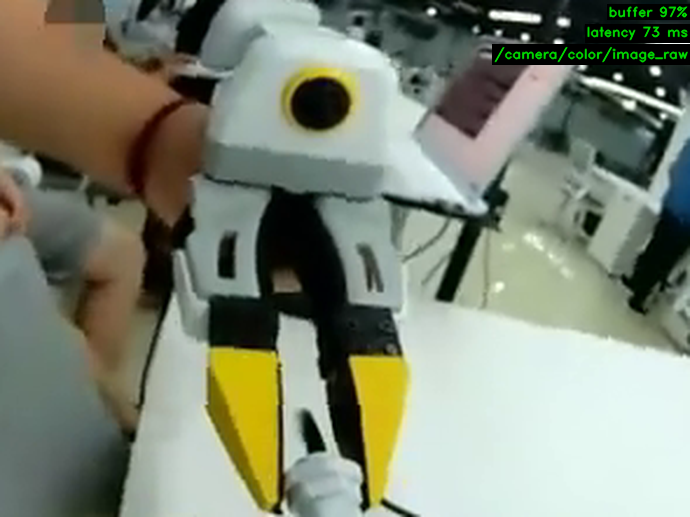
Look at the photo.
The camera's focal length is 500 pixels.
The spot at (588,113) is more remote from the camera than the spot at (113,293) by 169.6 in.
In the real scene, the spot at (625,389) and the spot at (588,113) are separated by 224.6 in, point to point.
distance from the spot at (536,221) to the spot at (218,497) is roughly 171.8 in
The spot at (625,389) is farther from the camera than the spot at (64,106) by 15.5 in.
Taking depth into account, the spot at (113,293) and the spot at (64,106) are 34.8 in apart.
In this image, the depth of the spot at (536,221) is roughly 167.1 in.
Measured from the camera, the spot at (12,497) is 8.4 in away.
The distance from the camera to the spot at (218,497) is 12.3 in.
